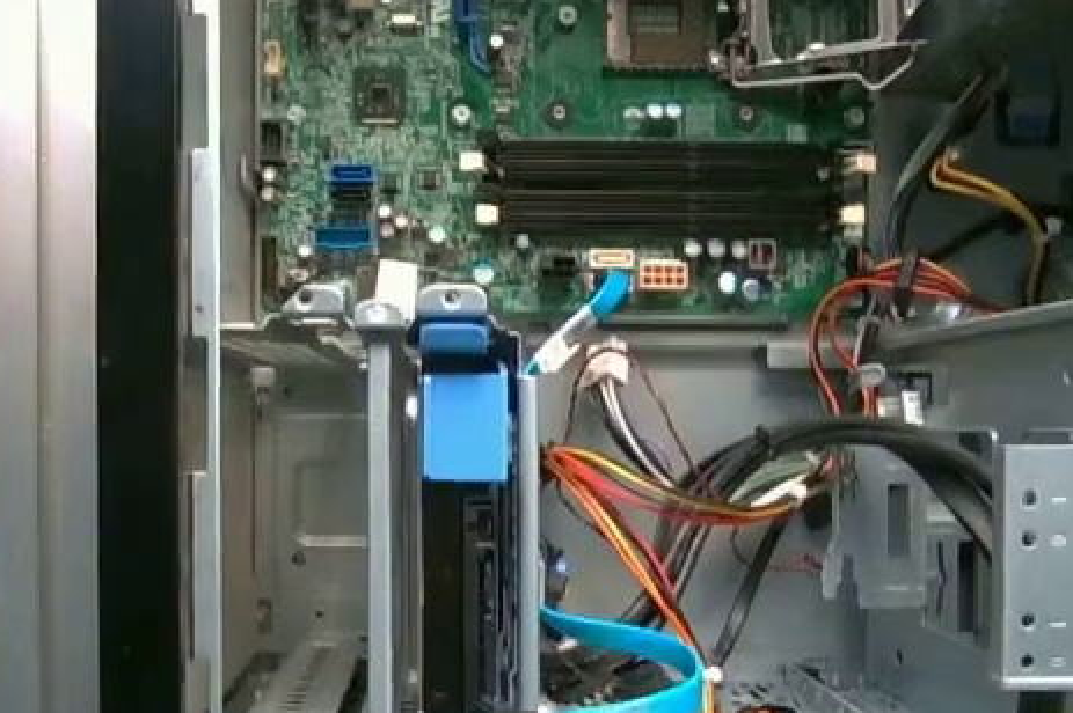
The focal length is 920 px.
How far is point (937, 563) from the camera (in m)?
0.369
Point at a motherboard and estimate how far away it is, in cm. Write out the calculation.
Location: (513, 105)
Opposite edges: (263, 88), (868, 94)
Size in the image = √((868 - 263)² + (94 - 88)²) = 605 px
Physical size ≈ 24.1 cm
Depth = focal length × physical size / size in the image = 920 × 24.1 / 605 = 36.6 cm
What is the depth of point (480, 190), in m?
0.362
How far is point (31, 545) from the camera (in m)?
0.385
